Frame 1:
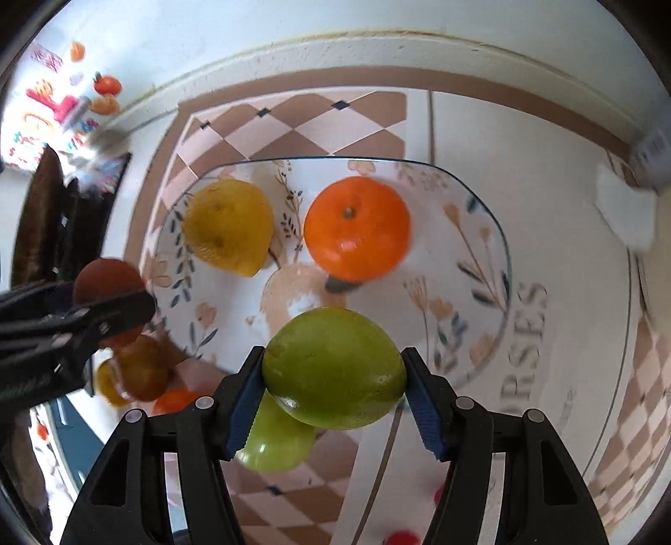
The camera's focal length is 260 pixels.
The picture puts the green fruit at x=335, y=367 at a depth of 0.091 meters.
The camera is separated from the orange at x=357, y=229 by 0.127 meters.
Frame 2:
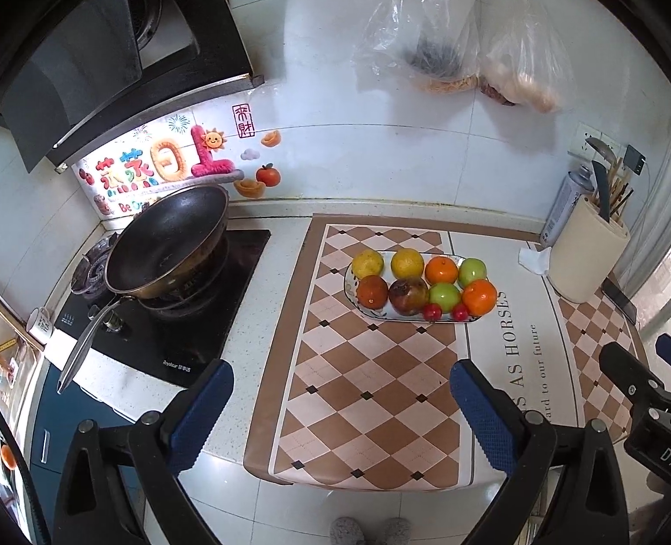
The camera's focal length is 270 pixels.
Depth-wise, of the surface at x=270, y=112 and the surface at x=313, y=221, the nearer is the surface at x=270, y=112.
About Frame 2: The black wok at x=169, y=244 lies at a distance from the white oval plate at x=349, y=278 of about 0.423 meters.
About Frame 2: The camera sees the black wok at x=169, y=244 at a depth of 0.532 meters.
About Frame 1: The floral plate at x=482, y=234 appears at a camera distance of 0.141 meters.
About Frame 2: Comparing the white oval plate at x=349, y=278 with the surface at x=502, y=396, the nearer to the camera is the surface at x=502, y=396.
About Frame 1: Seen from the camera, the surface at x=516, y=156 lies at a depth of 0.158 meters.
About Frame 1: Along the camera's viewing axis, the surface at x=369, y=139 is 0.188 meters out.
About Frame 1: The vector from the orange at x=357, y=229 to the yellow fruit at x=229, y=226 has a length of 0.073 meters.
